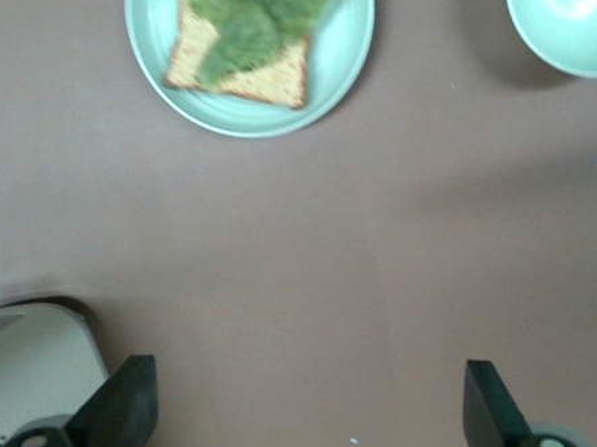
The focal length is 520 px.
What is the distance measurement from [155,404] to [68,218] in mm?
389

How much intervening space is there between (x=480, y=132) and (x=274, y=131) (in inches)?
6.69

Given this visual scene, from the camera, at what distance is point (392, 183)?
441 millimetres

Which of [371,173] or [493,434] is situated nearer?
[493,434]

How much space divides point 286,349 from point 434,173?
8.43 inches

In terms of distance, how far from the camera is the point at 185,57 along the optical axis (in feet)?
1.38

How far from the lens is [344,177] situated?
44.7 cm

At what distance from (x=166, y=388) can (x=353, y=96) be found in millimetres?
336

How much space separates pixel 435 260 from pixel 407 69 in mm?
166

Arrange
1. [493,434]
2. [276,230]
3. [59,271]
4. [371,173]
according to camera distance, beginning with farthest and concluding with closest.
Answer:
[59,271], [276,230], [371,173], [493,434]

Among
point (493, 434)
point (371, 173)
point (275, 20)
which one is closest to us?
point (493, 434)

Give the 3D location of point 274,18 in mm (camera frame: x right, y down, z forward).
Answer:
(-18, -157, 392)

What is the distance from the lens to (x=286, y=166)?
45.4 centimetres

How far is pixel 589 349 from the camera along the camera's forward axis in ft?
1.47

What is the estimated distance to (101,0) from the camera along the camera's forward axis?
17.61 inches

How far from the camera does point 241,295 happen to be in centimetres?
49.3

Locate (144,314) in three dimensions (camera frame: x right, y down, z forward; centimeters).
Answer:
(-14.5, 8.6, 51.7)

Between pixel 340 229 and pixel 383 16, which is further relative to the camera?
pixel 340 229

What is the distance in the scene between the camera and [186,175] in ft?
1.55

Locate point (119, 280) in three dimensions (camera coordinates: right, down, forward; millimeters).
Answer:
(-168, 53, 512)

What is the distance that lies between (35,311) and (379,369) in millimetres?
315

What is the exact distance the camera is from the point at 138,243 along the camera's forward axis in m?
0.50

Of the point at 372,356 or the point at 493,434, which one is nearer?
the point at 493,434
